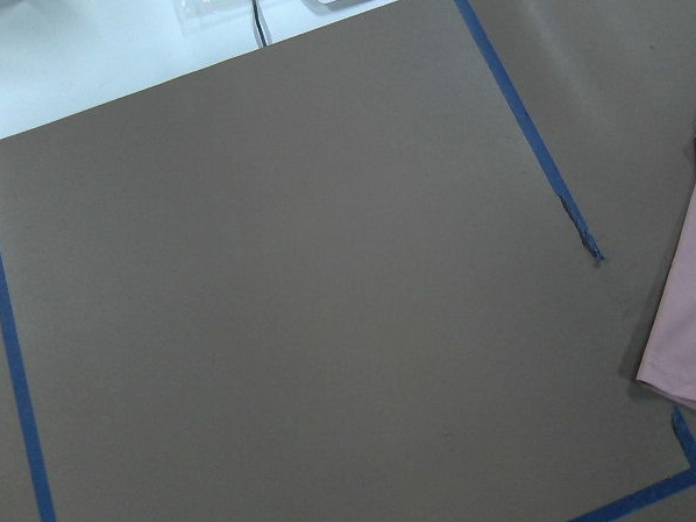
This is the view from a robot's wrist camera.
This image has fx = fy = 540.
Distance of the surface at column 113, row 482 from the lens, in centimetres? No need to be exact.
36
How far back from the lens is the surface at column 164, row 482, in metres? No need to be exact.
0.36
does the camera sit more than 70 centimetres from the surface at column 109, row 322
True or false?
false
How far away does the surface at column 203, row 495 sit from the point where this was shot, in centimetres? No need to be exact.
35
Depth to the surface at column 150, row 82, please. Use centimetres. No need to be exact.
54
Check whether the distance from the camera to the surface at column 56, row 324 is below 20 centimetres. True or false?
false
